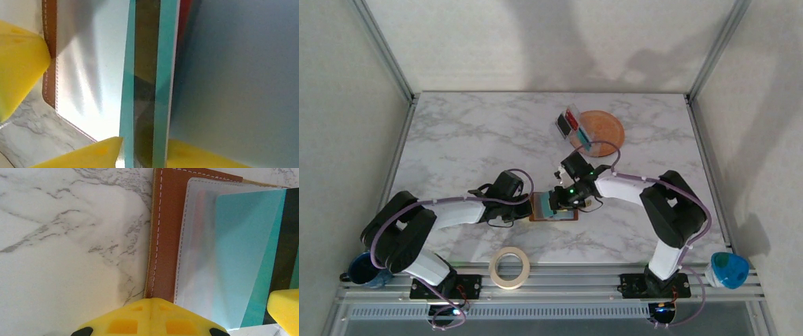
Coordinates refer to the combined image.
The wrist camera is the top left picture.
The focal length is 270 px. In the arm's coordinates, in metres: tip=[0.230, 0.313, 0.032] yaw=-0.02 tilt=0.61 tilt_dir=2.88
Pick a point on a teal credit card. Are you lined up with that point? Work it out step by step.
Teal credit card: at (147, 53)
Going straight down, the gripper lands at: (142, 151)
Error right in the picture ~ 0.001 m
Error up in the picture ~ 0.036 m
Picture right, in the arm's axes = (cos(yaw), sin(yaw)) = (cos(-0.02), sin(-0.02)) = (1.000, -0.020)
Picture up, in the arm's axes = (-sin(yaw), cos(yaw)) = (0.020, 1.000)
Move = error right * picture right + error up * picture up = 0.001 * (1.000, -0.020) + 0.036 * (0.020, 1.000) = (0.002, 0.036) m
Goal = tip + move = (0.230, 0.313) + (0.002, 0.036) = (0.232, 0.349) m
Length of the move = sqrt(0.002**2 + 0.036**2) = 0.036 m
Lined up (within 0.02 m)? 0.036 >= 0.02, so no
